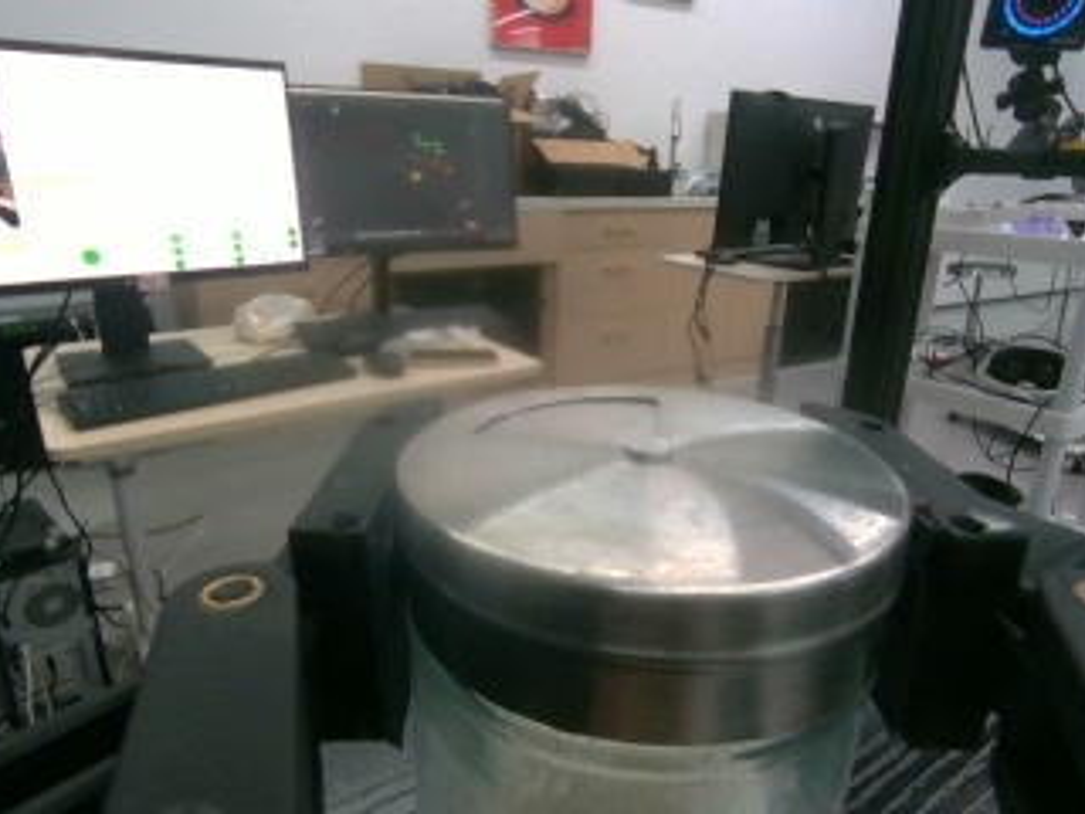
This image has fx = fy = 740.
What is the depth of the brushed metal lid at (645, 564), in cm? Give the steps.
True size ~ 4.8 cm
Endpoints: (411, 564), (900, 564)
Size in the image = 900 - 411 = 489 px
Depth = focal length * true size / size in the image = 740 * 4.8 / 489 = 7.3 cm
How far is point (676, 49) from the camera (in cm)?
326.9
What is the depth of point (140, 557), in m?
1.35
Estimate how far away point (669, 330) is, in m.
3.13
